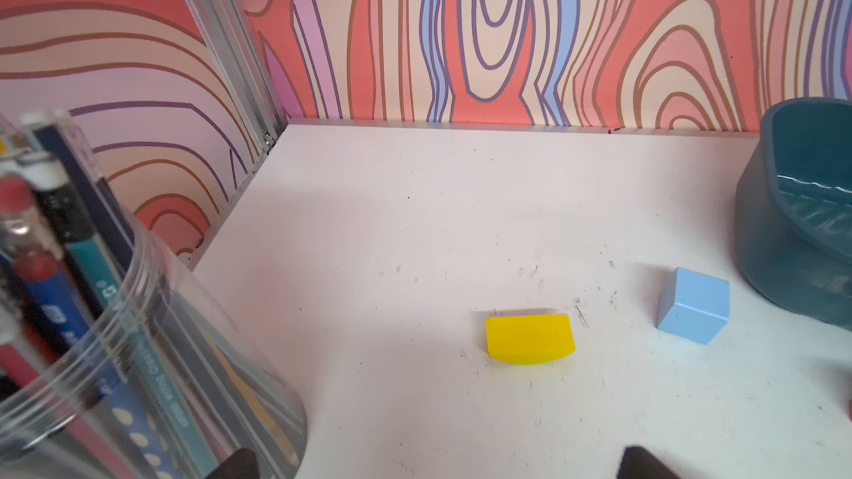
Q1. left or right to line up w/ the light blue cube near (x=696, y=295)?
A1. right

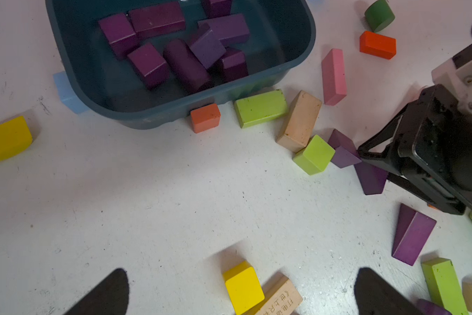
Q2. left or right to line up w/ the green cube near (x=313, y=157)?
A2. right

